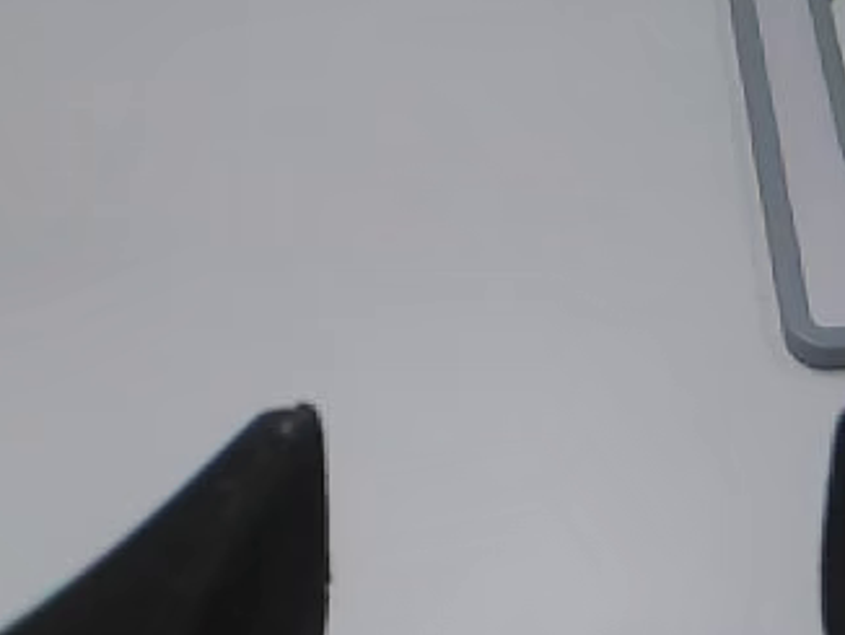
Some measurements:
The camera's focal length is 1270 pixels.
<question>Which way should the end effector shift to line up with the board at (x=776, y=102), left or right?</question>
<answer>Right</answer>
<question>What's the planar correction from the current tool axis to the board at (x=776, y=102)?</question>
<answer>Right by 3.0 in, down by 2.5 in</answer>
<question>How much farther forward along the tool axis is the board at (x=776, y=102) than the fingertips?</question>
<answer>12.3 in</answer>
